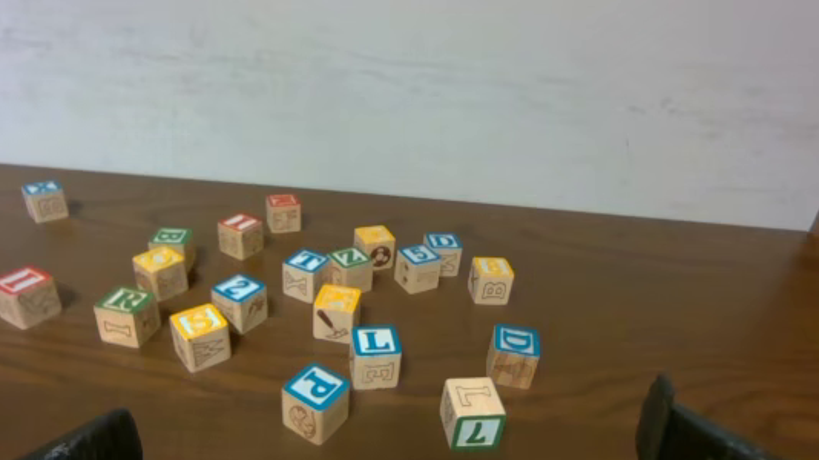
Prompt: If you want to line up with the yellow-faced cube at <200, 327>, is it a left or a right move? Use a full sentence.
Response: The side of the gripper that the yellow-faced cube at <200, 327> is on is the left.

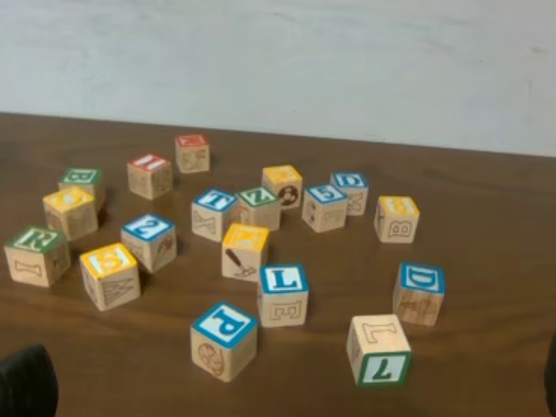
Prompt: If you want to line up with the yellow-faced cube at <109, 265>, is it a left or a right move? Use a full sentence.
Response: The side of the gripper that the yellow-faced cube at <109, 265> is on is the left.

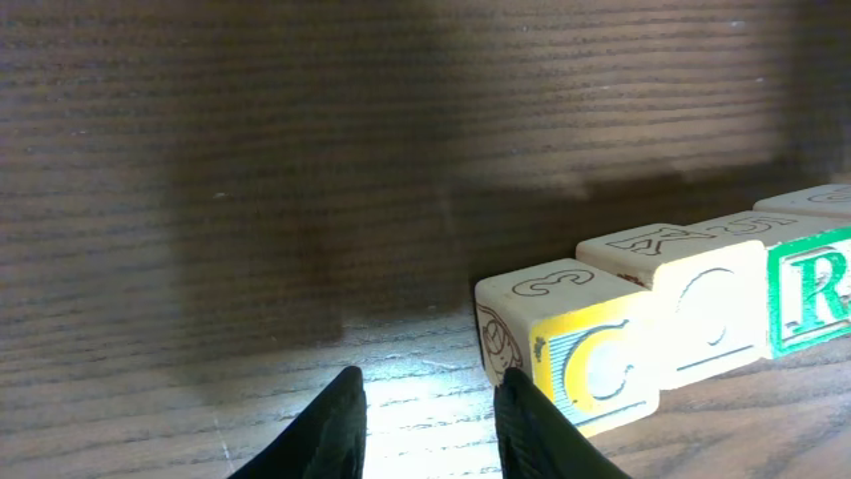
Prompt: If you want to line up with the block at <563, 314>, is it a left or a right move? Use a full sentence.
Response: The side of the gripper that the block at <563, 314> is on is the right.

